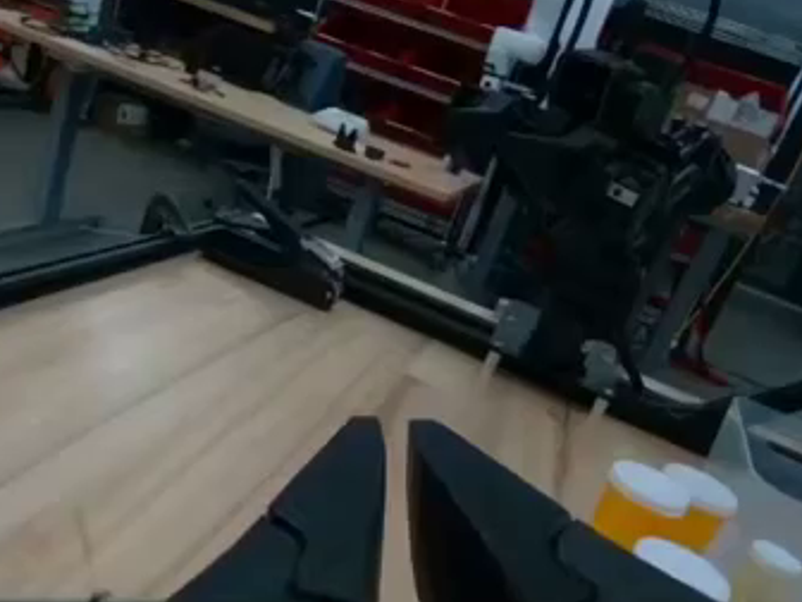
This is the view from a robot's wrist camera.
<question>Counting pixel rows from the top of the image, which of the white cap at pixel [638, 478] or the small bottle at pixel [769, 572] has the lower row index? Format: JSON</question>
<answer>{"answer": "the white cap"}</answer>
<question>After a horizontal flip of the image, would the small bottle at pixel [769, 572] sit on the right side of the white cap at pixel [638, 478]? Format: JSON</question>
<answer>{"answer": "no"}</answer>
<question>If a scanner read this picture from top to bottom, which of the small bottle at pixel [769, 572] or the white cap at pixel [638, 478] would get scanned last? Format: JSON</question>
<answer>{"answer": "the small bottle"}</answer>
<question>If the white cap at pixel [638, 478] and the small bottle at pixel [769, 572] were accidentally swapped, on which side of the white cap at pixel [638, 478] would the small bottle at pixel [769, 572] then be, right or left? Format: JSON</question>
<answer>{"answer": "left"}</answer>
